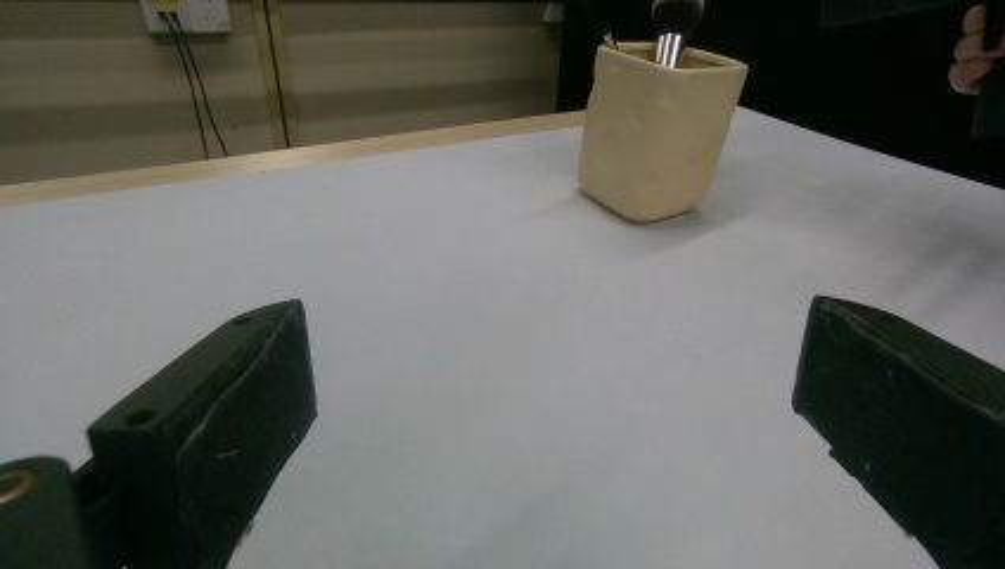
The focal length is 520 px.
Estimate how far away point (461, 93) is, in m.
1.683
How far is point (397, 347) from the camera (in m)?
0.249
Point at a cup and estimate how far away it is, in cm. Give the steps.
Pixel: (657, 117)
Edges: (642, 220), (670, 69)
Apparent span = √((670 - 642)² + (220 - 69)²) = 154 px
True span ≈ 10.1 cm
Depth = focal length · true span / apparent span = 520 · 10.1 / 154 = 34.1 cm
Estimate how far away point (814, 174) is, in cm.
49.6
